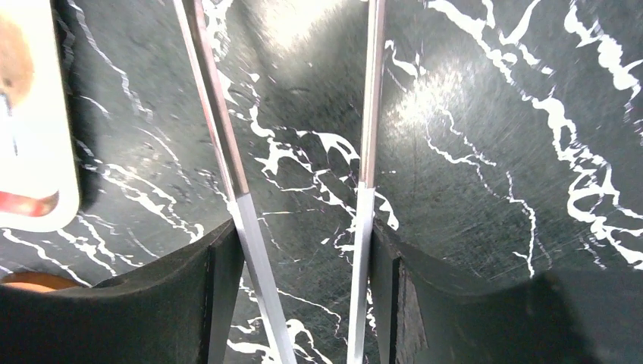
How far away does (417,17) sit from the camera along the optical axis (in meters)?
0.16

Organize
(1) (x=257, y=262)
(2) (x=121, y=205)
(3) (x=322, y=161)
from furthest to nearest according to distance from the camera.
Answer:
(2) (x=121, y=205), (3) (x=322, y=161), (1) (x=257, y=262)

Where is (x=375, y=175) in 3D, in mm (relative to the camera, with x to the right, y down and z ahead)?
(31, -6, 191)

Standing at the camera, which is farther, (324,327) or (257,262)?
(324,327)

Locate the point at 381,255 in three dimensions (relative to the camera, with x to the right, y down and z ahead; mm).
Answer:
(19, 23, 109)

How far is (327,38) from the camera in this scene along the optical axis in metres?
0.16

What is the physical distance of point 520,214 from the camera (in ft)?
0.66

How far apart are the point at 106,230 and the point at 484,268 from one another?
0.26 metres

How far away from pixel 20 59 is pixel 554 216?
1.042ft

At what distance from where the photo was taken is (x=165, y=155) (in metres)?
0.20

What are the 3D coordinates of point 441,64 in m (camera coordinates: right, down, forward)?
(0.061, -0.061, 0.166)

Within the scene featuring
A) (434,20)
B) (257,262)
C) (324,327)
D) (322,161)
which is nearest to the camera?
(257,262)

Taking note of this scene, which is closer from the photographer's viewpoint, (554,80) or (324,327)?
(554,80)

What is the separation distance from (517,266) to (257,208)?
0.575 ft

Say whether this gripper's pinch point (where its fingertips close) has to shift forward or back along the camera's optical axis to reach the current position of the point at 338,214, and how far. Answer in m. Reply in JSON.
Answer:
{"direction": "forward", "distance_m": 0.057}

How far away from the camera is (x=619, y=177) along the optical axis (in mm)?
186

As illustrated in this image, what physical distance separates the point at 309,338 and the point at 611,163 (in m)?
0.23

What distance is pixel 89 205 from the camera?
0.21 meters

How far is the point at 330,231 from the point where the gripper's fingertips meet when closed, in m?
0.07

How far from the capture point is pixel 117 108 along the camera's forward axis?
0.18 meters

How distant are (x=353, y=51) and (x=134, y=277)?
13.9 cm

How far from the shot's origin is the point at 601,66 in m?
0.16

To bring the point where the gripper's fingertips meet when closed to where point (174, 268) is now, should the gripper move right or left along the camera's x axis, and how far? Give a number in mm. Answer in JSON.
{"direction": "left", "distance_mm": 31}

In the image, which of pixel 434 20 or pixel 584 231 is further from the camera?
pixel 584 231

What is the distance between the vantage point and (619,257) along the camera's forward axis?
8.24 inches

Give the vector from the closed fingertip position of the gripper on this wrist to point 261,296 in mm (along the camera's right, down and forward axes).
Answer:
(-14, 24, -28)

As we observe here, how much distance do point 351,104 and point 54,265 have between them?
0.24 meters
